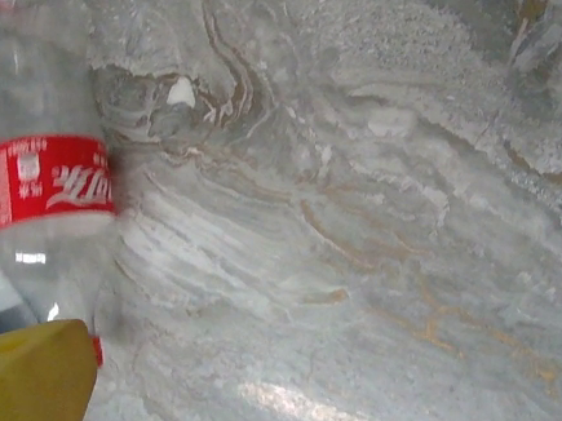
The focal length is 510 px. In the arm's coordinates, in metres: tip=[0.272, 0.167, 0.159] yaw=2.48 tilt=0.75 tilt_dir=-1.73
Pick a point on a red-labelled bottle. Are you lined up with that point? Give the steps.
Red-labelled bottle: at (45, 177)
Spot straight below the gripper: (475, 288)
Gap right in the picture ≈ -0.209 m
Gap up in the picture ≈ 0.058 m
Picture right, in the arm's axes = (cos(yaw), sin(yaw)) = (cos(2.48), sin(2.48)) = (-0.789, 0.614)
Picture up, in the arm's axes = (-sin(yaw), cos(yaw)) = (-0.614, -0.789)
Move = gap right × picture right + gap up × picture up = -0.209 × (-0.789, 0.614) + 0.058 × (-0.614, -0.789) = (0.129, -0.174) m
Target = tip + move = (0.272, 0.167) + (0.129, -0.174) = (0.401, -0.007) m
Length of the move = √(0.129² + (-0.174)²) = 0.217 m
Lined up (within 0.02 m)? 0.217 ≥ 0.02, so no
